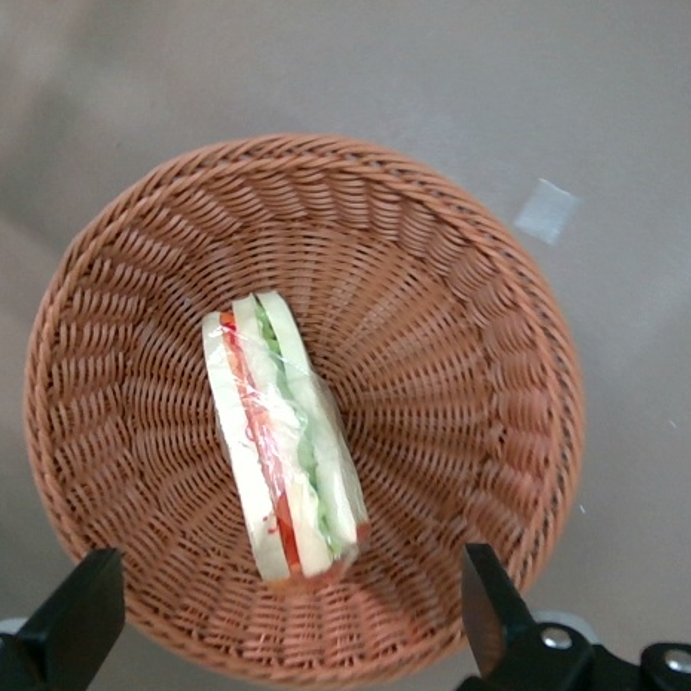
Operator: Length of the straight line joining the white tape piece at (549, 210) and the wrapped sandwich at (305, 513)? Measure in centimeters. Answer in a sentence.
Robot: A straight line from the white tape piece at (549, 210) to the wrapped sandwich at (305, 513) would be 21.7 cm long.
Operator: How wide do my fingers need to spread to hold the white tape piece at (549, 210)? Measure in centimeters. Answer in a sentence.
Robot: The width across the white tape piece at (549, 210) works out to 2.5 cm.
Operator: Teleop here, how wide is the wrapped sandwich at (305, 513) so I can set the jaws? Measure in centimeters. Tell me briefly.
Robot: The wrapped sandwich at (305, 513) has a width of 5.2 cm.
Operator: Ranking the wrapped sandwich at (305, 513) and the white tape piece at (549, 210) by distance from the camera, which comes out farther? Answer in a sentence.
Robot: Seen from the camera, of the wrapped sandwich at (305, 513) and the white tape piece at (549, 210) the further one is the white tape piece.
